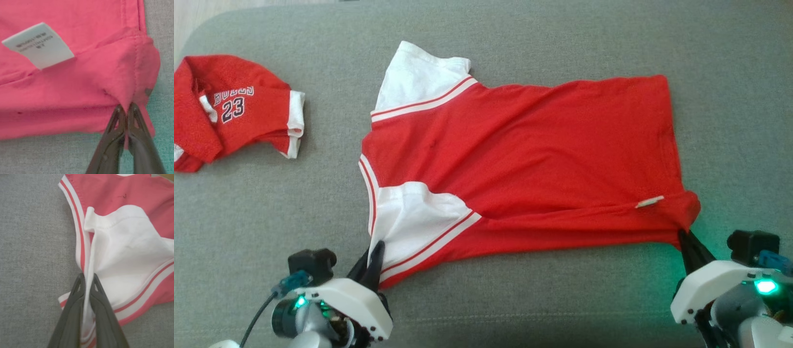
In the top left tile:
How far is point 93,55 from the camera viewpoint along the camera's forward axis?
12.6cm

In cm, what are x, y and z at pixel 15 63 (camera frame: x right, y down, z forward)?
(-6.4, -2.1, 16.7)

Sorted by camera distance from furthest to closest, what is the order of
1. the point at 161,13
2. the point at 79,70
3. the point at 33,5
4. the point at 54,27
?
the point at 33,5, the point at 54,27, the point at 161,13, the point at 79,70

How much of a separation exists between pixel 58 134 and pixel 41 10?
0.14 meters

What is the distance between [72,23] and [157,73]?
104 mm

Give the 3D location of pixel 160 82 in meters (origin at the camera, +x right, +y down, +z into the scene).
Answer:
(0.060, -0.004, 0.125)

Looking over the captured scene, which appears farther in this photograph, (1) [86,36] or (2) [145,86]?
(1) [86,36]

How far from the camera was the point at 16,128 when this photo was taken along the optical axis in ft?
0.48

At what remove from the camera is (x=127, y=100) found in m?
0.10

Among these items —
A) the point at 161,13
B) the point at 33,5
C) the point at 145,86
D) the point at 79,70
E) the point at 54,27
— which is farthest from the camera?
the point at 33,5

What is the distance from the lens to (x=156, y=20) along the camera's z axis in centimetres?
14.9

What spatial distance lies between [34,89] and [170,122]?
4.43 inches

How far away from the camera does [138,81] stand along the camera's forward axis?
10.7 centimetres

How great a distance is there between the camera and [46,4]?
19.4 cm

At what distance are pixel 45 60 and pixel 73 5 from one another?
0.08 meters

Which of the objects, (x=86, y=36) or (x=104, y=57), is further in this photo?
(x=86, y=36)

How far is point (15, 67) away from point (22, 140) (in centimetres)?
6.6

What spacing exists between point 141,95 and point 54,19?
12.5 centimetres

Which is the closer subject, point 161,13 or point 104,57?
point 104,57

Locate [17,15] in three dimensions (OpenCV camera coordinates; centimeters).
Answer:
(-7.1, -7.5, 19.3)

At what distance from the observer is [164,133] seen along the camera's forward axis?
111 mm

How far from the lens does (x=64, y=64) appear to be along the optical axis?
13.7 centimetres

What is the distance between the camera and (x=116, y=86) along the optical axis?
0.337 feet
